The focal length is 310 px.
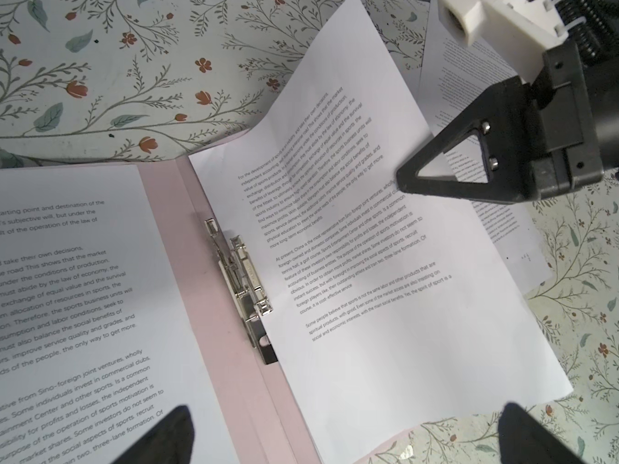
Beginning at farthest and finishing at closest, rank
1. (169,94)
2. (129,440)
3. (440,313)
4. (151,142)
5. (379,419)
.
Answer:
(169,94), (151,142), (379,419), (129,440), (440,313)

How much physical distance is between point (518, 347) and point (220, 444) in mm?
237

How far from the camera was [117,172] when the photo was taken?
29.7 centimetres

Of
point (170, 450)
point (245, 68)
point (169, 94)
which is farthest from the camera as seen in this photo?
point (245, 68)

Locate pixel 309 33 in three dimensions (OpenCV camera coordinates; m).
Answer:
(0.004, -0.241, 0.416)

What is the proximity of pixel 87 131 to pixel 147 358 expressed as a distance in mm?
194

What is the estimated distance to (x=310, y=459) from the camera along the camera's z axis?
0.262 metres

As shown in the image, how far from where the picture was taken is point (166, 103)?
0.333 m

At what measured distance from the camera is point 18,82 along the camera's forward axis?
303mm

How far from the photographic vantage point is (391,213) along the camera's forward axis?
0.759ft

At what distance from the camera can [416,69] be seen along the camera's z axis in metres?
0.453

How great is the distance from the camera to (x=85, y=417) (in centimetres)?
23.8

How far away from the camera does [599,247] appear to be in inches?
17.61

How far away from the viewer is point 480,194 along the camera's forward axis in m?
0.185

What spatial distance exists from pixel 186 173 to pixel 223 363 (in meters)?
0.168

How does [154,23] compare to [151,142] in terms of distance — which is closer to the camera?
[151,142]

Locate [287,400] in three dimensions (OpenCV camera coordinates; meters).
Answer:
(-0.017, 0.139, 0.271)

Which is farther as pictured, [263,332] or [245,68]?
[245,68]

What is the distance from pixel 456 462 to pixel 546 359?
0.175 metres

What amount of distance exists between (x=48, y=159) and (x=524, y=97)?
1.183 feet

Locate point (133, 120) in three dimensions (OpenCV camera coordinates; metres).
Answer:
(-0.163, -0.097, 0.318)

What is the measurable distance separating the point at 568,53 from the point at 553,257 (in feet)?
1.249

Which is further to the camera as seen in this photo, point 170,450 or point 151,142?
point 151,142
